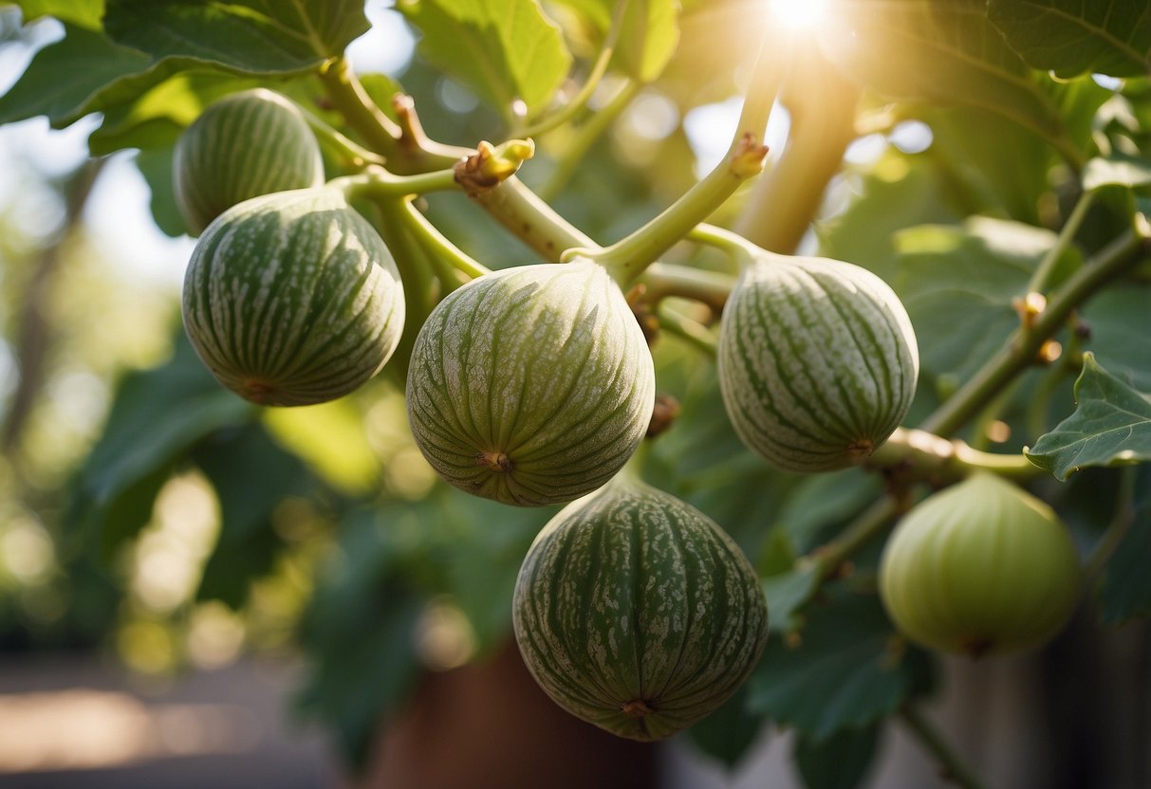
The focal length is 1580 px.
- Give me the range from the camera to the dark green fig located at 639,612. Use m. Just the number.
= 0.307
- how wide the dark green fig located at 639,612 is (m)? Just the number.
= 0.049
